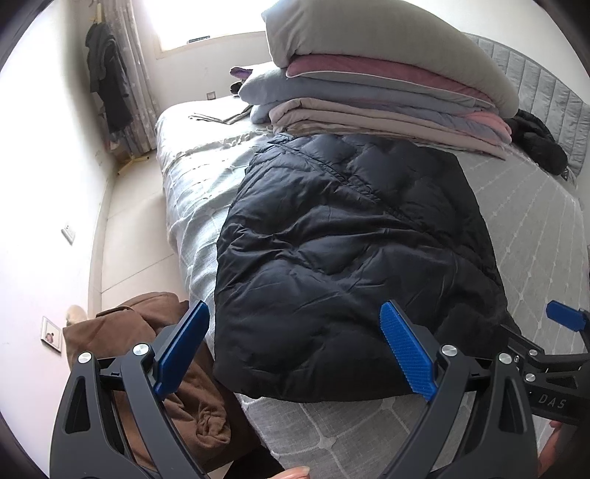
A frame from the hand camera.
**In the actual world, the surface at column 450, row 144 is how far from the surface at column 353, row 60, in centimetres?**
about 38.3 centimeters

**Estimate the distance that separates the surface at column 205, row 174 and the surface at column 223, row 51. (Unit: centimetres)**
about 187.8 centimeters

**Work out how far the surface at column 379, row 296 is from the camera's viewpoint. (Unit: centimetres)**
about 14.3 centimeters

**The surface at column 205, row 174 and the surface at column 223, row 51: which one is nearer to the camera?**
the surface at column 205, row 174

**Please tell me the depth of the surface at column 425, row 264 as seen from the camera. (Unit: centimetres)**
about 15.2 centimeters

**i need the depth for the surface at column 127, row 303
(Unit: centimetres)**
about 35.6 centimeters

